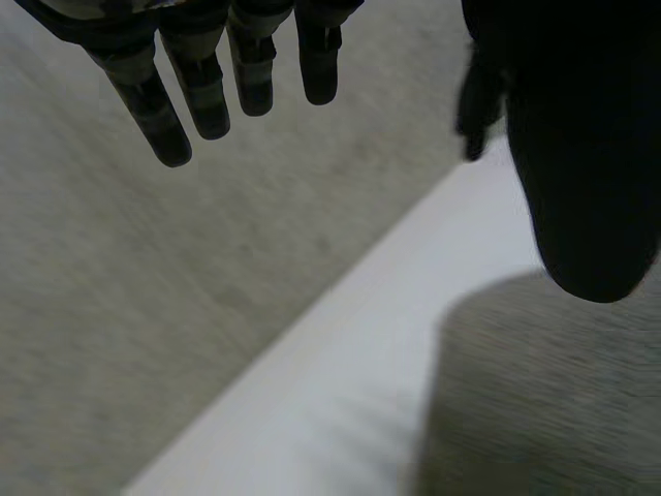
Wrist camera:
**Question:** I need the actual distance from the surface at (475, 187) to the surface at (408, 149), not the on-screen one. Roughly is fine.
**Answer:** 211 mm

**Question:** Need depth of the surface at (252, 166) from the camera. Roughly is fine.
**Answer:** 680 mm

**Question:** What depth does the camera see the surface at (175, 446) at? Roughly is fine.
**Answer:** 569 mm

